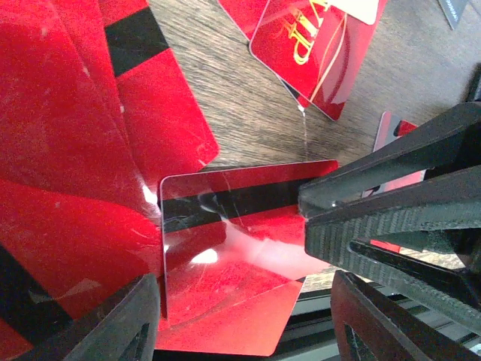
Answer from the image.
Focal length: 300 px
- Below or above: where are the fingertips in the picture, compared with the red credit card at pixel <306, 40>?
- below
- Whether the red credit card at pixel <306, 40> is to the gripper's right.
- yep
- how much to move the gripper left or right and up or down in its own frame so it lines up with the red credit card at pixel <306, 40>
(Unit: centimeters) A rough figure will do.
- right 2 cm and up 7 cm
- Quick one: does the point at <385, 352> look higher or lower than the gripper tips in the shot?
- lower
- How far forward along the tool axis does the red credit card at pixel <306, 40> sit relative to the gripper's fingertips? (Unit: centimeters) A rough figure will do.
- 5 cm
